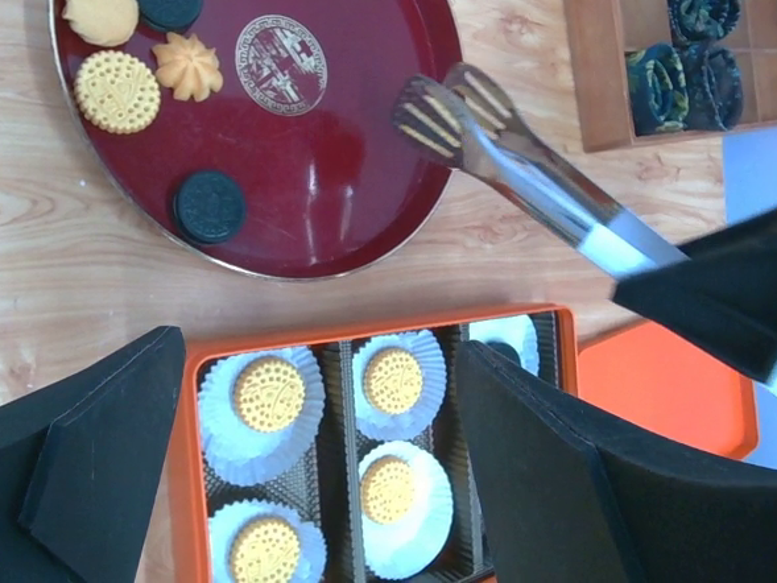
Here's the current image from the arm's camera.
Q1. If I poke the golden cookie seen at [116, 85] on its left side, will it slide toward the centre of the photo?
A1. yes

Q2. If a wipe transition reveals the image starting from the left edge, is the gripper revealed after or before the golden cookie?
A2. after

